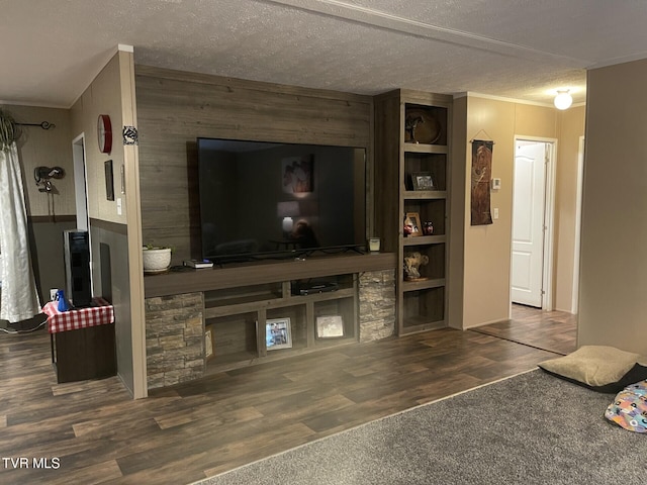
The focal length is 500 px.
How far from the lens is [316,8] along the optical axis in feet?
8.48

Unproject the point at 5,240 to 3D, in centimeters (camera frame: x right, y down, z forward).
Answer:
(-326, -2, 507)

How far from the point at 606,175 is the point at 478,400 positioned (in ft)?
6.85

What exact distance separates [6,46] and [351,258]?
3.03 meters

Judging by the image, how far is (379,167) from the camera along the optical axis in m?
4.99

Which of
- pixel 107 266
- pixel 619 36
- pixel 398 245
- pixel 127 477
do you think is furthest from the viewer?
pixel 398 245

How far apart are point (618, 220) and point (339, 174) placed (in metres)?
2.33

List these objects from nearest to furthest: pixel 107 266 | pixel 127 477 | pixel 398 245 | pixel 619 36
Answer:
pixel 127 477, pixel 619 36, pixel 107 266, pixel 398 245

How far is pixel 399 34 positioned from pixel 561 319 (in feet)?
12.9

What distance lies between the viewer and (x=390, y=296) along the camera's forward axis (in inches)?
190

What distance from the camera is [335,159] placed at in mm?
4586

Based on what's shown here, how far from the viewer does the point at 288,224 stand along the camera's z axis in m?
4.37

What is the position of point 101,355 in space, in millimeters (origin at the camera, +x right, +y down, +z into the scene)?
(-1720, 874, 3838)

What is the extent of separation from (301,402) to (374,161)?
2.66 m

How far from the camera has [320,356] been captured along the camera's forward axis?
14.2 ft

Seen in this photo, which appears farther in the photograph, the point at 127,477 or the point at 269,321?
the point at 269,321

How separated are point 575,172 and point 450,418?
3.85 metres

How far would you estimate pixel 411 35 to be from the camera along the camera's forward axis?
307cm

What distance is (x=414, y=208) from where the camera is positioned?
535 cm

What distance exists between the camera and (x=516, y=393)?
3.43 metres

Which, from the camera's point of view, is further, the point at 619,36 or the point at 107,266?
the point at 107,266

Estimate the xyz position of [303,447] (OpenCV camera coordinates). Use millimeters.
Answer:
(-108, 1123, 2715)

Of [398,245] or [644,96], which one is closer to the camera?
[644,96]
